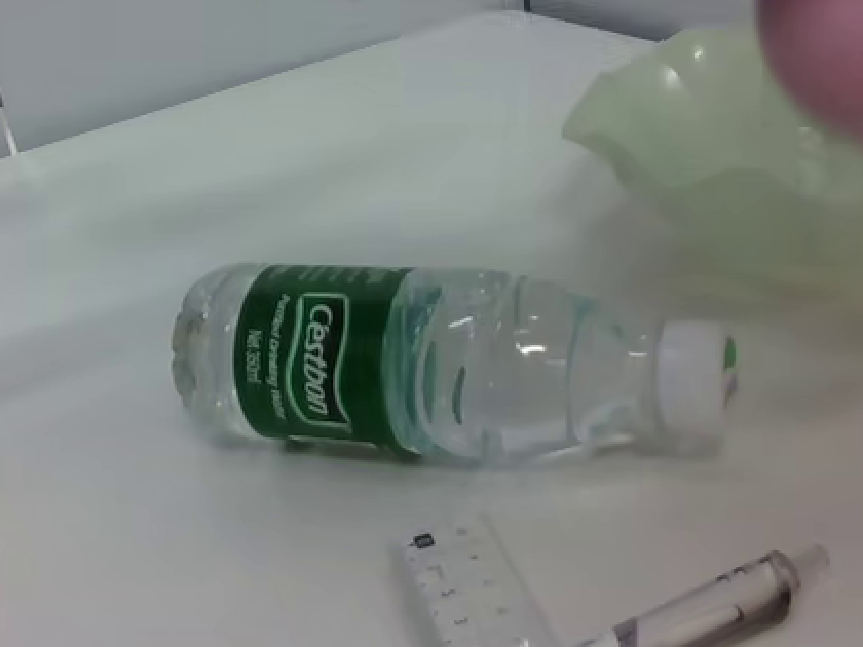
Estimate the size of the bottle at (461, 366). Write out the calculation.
Physical size ≈ 18.0 cm
Edges: (172, 356), (735, 376)
Size in the image = sqrt((735 - 172)^2 + (376 - 356)^2) = 563 px
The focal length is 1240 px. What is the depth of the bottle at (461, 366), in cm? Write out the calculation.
Distance = focal length * physical size / size in the image = 1240 * 18.0 / 563 = 39.6 cm
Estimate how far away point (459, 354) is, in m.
0.374
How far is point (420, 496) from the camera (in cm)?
38.6
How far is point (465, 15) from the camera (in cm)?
95.2
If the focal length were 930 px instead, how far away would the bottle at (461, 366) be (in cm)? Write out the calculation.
Distance = focal length * physical size / size in the image = 930 * 18.0 / 563 = 29.7 cm
